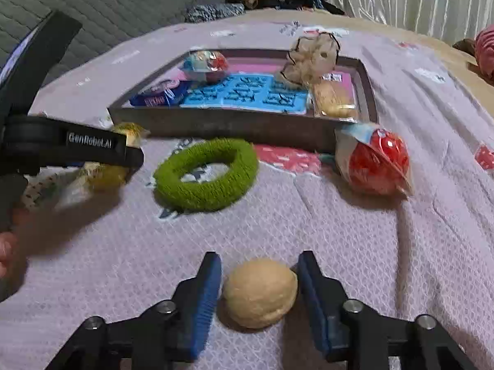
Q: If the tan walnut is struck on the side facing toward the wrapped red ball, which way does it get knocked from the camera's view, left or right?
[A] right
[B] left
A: B
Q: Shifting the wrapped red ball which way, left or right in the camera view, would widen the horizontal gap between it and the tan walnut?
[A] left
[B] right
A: B
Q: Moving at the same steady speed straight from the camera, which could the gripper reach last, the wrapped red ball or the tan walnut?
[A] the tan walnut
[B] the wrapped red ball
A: B
